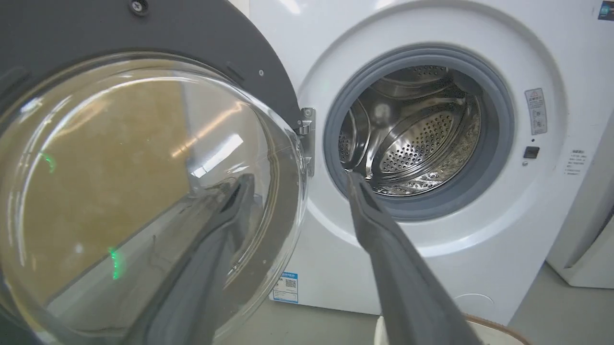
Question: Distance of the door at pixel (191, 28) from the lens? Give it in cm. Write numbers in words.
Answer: twenty-two centimetres

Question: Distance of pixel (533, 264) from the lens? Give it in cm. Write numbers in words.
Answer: forty-seven centimetres

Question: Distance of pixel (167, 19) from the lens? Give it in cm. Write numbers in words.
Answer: twenty centimetres

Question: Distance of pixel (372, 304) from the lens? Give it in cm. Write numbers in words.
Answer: fifty-eight centimetres

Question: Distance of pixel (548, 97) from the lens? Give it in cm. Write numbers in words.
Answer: thirty-six centimetres

